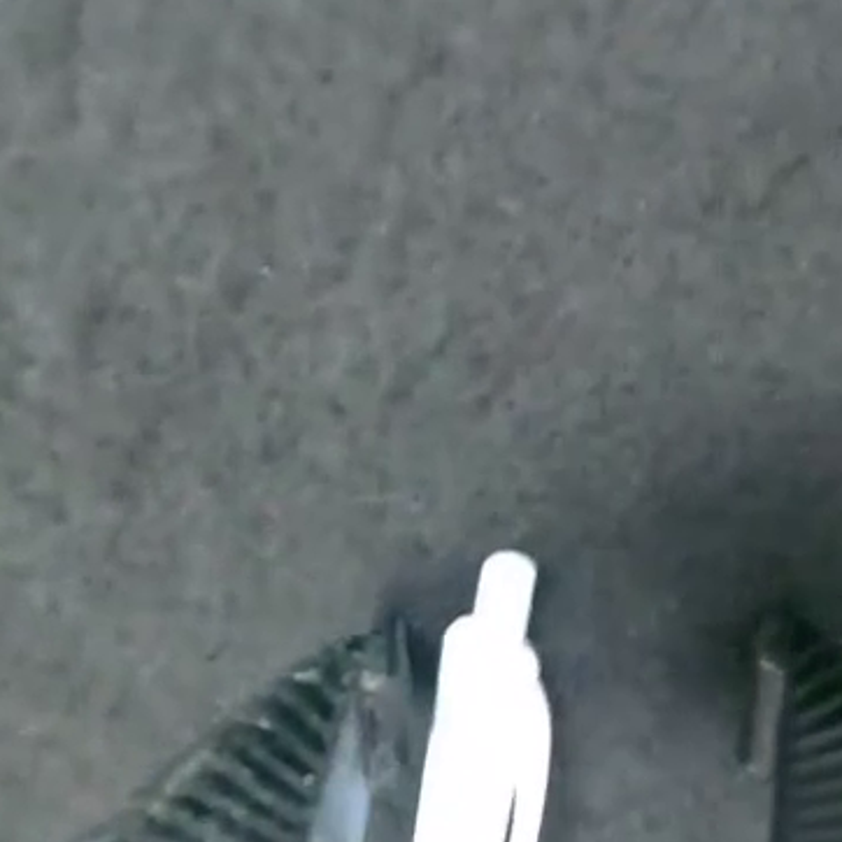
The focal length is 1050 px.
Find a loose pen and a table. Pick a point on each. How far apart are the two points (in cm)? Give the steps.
Loose pen: pixel (487, 780), depth ~ 12.2 cm
Table: pixel (101, 245), depth ~ 10.1 cm
Difference across the image ~ 6.7 cm
Depth difference = 12.2 - 10.1 = 2.1 cm
Distance = sqrt(difference across the image**2 + depth difference**2) = sqrt(6.7**2 + 2.1**2) = 7.0 cm
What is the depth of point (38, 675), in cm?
12.4
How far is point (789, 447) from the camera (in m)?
0.105
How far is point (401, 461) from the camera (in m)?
0.109
